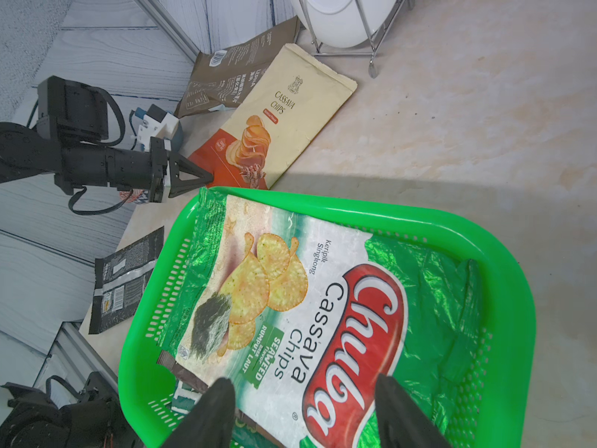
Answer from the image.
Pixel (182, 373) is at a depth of 11 inches.
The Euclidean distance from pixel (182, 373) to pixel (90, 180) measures 10 inches.
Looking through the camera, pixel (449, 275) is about 7 inches away.
